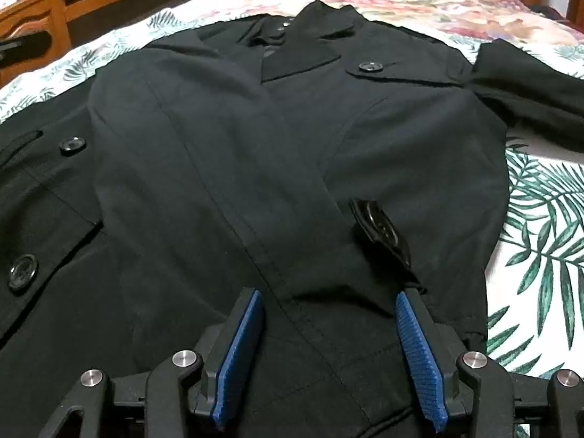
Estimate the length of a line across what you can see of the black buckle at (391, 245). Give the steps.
Physical span ~ 4.2 cm
Opposite edges: (355, 199), (416, 277)
Apparent span = sqrt((416 - 355)**2 + (277 - 199)**2) = 99 px
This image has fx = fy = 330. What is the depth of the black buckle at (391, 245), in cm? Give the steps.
Distance = focal length * physical span / apparent span = 330 * 4.2 / 99 = 14.0 cm
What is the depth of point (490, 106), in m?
0.231
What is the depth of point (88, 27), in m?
0.998
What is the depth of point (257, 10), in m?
0.622
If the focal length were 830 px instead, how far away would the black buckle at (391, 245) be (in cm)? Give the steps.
Distance = focal length * physical span / apparent span = 830 * 4.2 / 99 = 35.2 cm
